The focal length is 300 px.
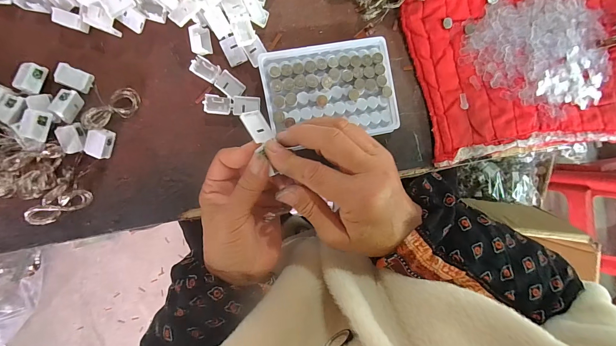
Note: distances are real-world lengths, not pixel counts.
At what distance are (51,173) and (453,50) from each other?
0.431 meters

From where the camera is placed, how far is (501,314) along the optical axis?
206mm

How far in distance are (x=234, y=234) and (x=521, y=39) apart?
1.233 ft

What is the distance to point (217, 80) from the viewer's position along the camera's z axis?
0.995ft

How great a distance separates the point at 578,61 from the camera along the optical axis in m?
0.355

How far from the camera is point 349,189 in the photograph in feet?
0.694

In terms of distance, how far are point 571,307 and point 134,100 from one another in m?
0.441

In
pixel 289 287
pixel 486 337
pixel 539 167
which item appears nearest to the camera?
pixel 486 337

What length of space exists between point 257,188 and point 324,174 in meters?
0.057

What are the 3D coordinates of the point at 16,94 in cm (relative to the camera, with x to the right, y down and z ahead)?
(-27.0, -7.3, 27.8)

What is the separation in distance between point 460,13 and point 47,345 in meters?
1.368

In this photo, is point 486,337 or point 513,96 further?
point 513,96

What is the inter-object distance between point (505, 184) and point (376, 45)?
0.663 meters

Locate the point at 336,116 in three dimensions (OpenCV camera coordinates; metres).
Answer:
(0.029, -0.058, 0.304)

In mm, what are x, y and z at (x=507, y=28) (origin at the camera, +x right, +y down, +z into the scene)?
(225, -163, 341)

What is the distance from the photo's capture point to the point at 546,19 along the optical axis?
345mm

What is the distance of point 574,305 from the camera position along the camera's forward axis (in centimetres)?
26.0

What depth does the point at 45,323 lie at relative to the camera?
0.938 m

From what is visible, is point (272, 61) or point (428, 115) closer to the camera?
point (272, 61)

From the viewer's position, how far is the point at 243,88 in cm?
31.3

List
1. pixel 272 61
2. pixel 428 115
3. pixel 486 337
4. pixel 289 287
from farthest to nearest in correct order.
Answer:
pixel 428 115
pixel 272 61
pixel 289 287
pixel 486 337

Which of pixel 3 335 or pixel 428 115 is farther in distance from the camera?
pixel 3 335

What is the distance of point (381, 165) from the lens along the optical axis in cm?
22.0
